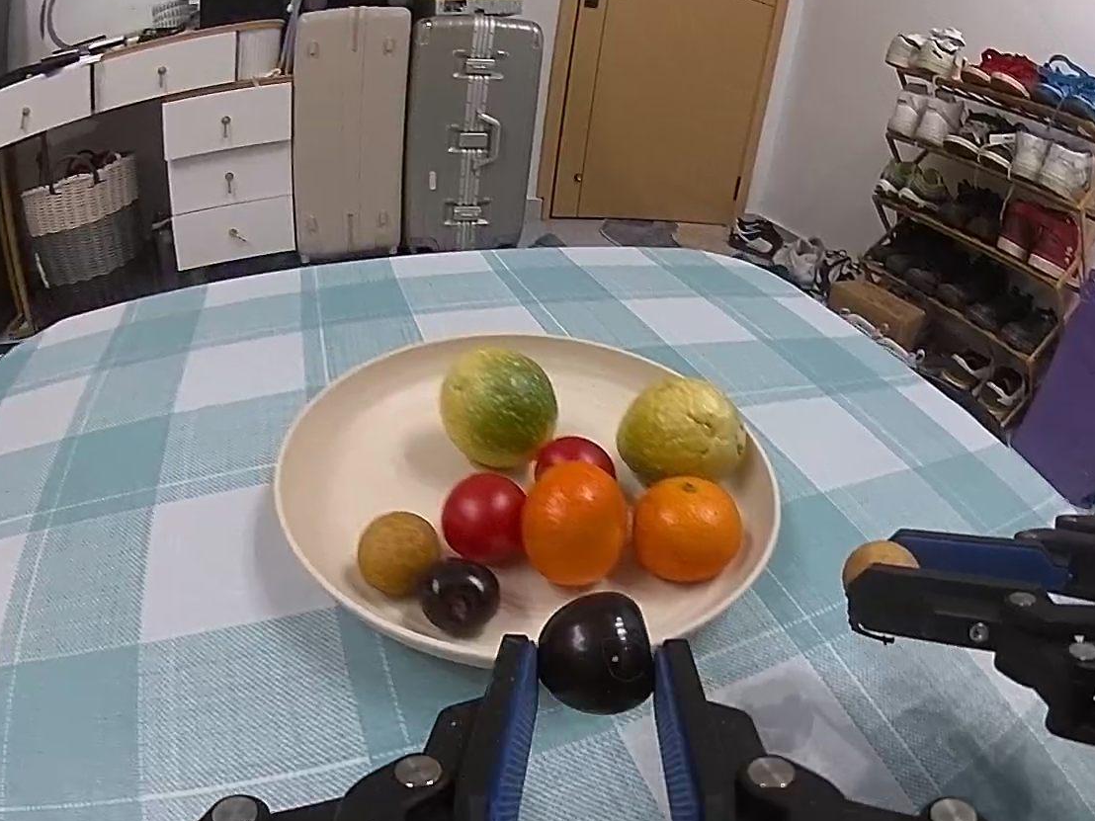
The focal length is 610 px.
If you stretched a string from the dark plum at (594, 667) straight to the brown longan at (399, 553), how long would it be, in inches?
3.7 inches
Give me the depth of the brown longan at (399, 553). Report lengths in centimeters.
18.5 centimeters
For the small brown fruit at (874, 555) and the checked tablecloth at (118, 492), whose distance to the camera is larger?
The checked tablecloth
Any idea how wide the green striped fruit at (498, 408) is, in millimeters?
49 millimeters
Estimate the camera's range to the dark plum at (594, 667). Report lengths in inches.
4.6 inches
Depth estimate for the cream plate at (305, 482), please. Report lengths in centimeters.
21.5 centimeters
